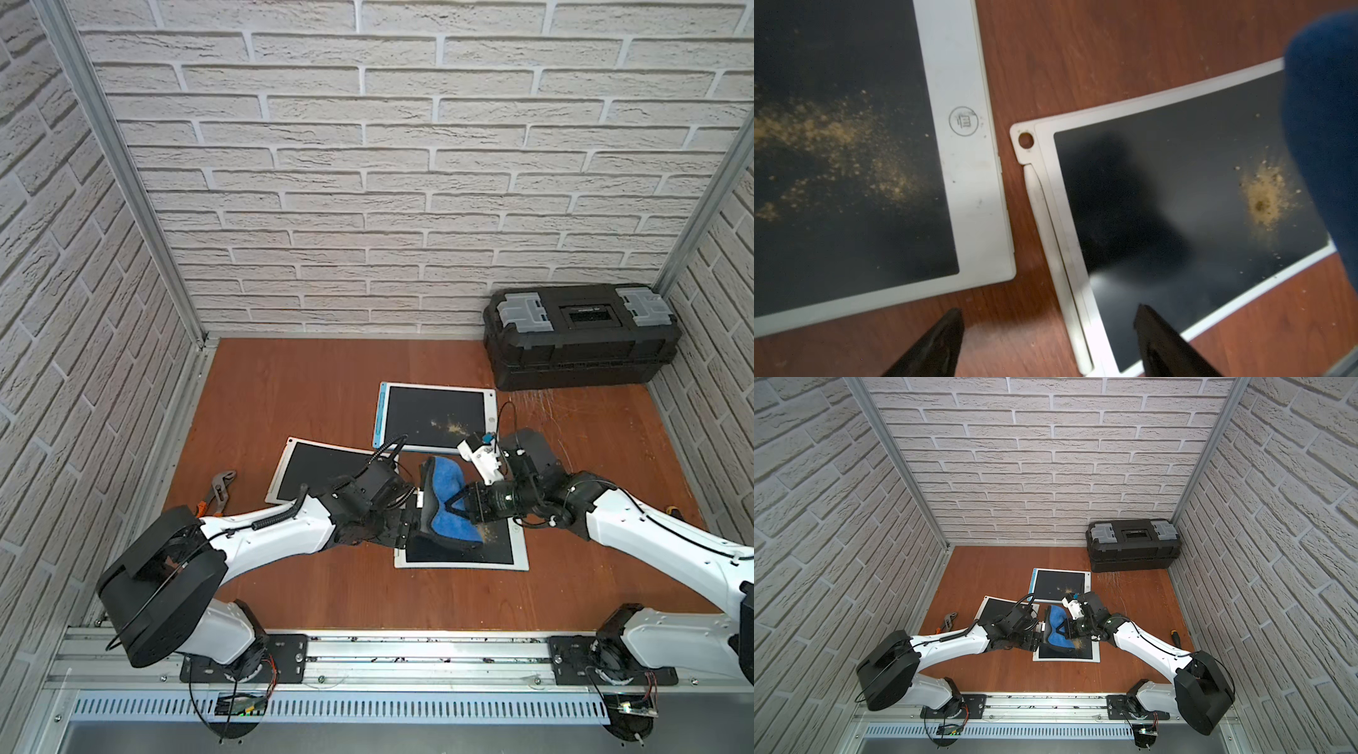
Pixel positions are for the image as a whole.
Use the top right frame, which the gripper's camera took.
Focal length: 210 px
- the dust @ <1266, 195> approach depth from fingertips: 8 cm
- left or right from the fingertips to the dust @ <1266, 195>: right
